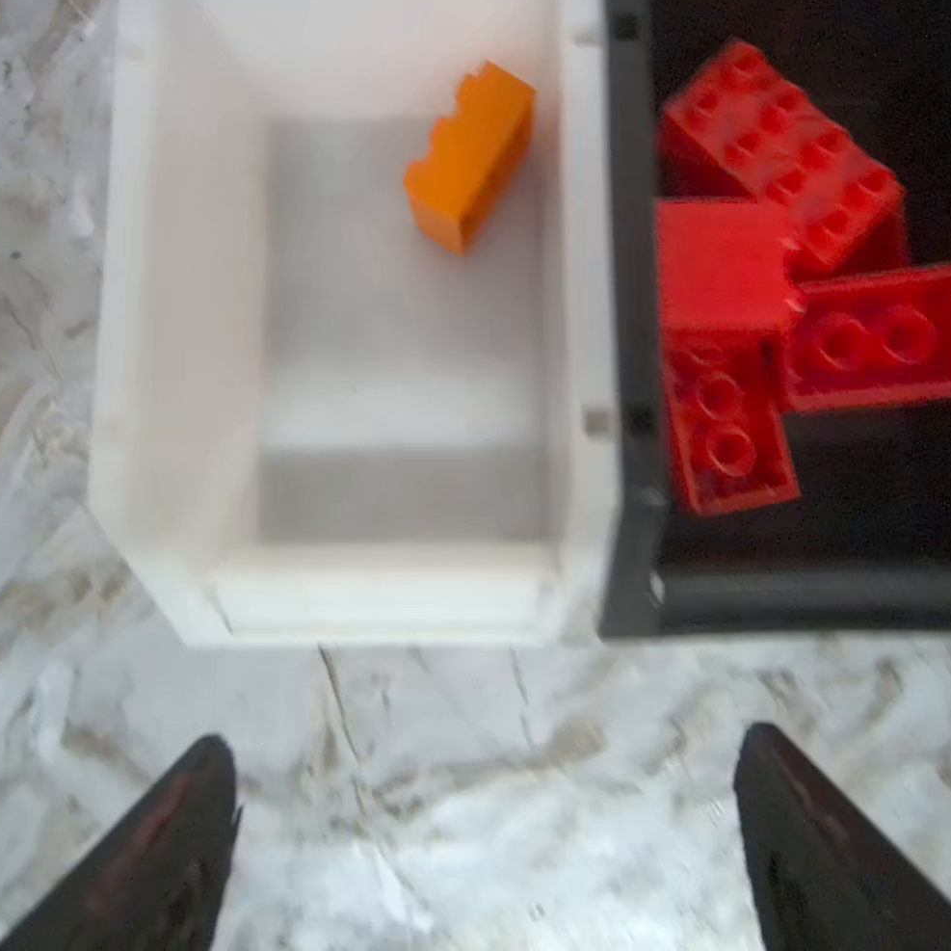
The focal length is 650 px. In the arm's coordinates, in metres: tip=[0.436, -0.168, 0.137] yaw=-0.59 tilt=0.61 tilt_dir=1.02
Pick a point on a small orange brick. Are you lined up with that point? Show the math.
Small orange brick: at (453, 182)
Spot straight below the gripper: (485, 643)
Gap right in the image: about -0.010 m
Gap up in the image: about 0.130 m
Image right, in the arm's axes = (cos(yaw), sin(yaw)) = (cos(-0.59), sin(-0.59)) = (0.831, -0.556)
Image up, in the arm's axes = (-sin(yaw), cos(yaw)) = (0.556, 0.831)
Move = gap right * image right + gap up * image up = -0.010 * (0.831, -0.556) + 0.130 * (0.556, 0.831) = (0.064, 0.114) m
Goal = tip + move = (0.436, -0.168) + (0.064, 0.114) = (0.500, -0.054) m
Distance to move = sqrt(0.064^2 + 0.114^2) = 0.131 m
Lined up (within 0.02 m)? 0.131 >= 0.02, so no
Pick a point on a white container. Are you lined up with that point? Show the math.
White container: at (356, 455)
Spot straight below the gripper: (485, 643)
Gap right in the image: about -0.045 m
Gap up in the image: about 0.053 m
Image right, in the arm's axes = (cos(yaw), sin(yaw)) = (cos(-0.59), sin(-0.59)) = (0.831, -0.556)
Image up, in the arm's axes = (-sin(yaw), cos(yaw)) = (0.556, 0.831)
Move = gap right * image right + gap up * image up = -0.045 * (0.831, -0.556) + 0.053 * (0.556, 0.831) = (-0.008, 0.069) m
Goal = tip + move = (0.436, -0.168) + (-0.008, 0.069) = (0.428, -0.099) m
Distance to move = sqrt((-0.008)^2 + 0.069^2) = 0.069 m
Lined up (within 0.02 m)? 0.069 >= 0.02, so no
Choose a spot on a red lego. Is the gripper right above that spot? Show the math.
Red lego: at (884, 342)
Spot straight below the gripper: (485, 643)
Gap right in the image: about 0.110 m
Gap up in the image: about 0.078 m
Image right, in the arm's axes = (cos(yaw), sin(yaw)) = (cos(-0.59), sin(-0.59)) = (0.831, -0.556)
Image up, in the arm's axes = (-sin(yaw), cos(yaw)) = (0.556, 0.831)
Move = gap right * image right + gap up * image up = 0.110 * (0.831, -0.556) + 0.078 * (0.556, 0.831) = (0.135, 0.004) m
Goal = tip + move = (0.436, -0.168) + (0.135, 0.004) = (0.571, -0.164) m
Distance to move = sqrt(0.135^2 + 0.004^2) = 0.135 m
Lined up (within 0.02 m)? 0.135 >= 0.02, so no
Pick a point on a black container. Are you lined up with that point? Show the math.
Black container: at (915, 1)
Spot straight below the gripper: (485, 643)
Gap right in the image: about 0.122 m
Gap up in the image: about 0.168 m
Image right, in the arm's axes = (cos(yaw), sin(yaw)) = (cos(-0.59), sin(-0.59)) = (0.831, -0.556)
Image up, in the arm's axes = (-sin(yaw), cos(yaw)) = (0.556, 0.831)
Move = gap right * image right + gap up * image up = 0.122 * (0.831, -0.556) + 0.168 * (0.556, 0.831) = (0.195, 0.072) m
Goal = tip + move = (0.436, -0.168) + (0.195, 0.072) = (0.631, -0.096) m
Distance to move = sqrt(0.195^2 + 0.072^2) = 0.208 m
Lined up (within 0.02 m)? 0.208 >= 0.02, so no
